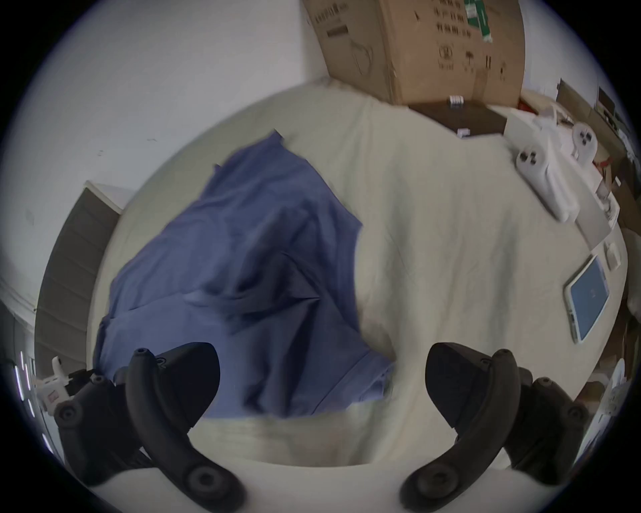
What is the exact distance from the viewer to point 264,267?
21.4 centimetres

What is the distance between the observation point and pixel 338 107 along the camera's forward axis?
38.8cm

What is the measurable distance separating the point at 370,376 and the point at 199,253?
0.26 metres

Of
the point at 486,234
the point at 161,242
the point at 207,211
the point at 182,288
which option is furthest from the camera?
the point at 161,242

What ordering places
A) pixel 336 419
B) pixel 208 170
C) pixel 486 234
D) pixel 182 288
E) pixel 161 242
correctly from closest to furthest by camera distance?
pixel 336 419, pixel 486 234, pixel 182 288, pixel 161 242, pixel 208 170

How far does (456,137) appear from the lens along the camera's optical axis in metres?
0.24

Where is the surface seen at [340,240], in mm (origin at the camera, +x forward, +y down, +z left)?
(197, -17, -20)

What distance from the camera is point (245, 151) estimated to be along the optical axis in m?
0.32

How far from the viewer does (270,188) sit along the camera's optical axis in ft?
0.85

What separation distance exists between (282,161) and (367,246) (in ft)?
0.70

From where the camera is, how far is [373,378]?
0.12m

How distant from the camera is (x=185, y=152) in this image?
63.7 centimetres

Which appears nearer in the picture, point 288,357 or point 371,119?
point 288,357

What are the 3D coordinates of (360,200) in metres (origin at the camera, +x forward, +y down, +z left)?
(0.217, -0.068, -0.048)

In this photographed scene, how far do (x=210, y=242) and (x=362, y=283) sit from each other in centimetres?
21.4

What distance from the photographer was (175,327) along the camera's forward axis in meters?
0.20

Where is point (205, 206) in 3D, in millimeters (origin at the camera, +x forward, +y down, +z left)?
(288, -89, 204)

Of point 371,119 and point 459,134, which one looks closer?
point 459,134

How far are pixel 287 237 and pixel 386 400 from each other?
0.617 feet

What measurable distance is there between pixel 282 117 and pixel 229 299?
1.646ft

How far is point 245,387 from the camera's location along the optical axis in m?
0.14

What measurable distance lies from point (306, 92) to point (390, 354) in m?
0.82

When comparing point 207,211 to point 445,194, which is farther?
point 207,211
